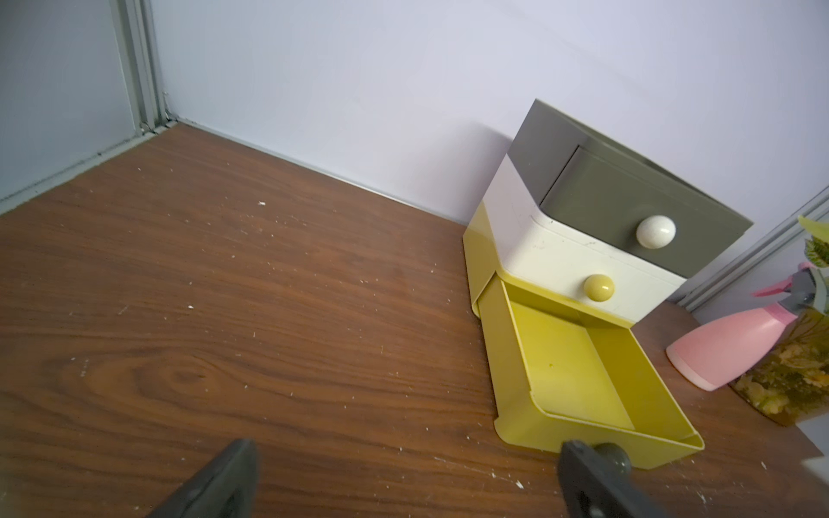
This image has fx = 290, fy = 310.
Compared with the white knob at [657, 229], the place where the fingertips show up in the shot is lower.
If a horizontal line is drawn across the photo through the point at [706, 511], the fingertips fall above it.
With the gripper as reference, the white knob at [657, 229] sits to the right.
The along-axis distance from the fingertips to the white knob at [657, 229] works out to 20cm.
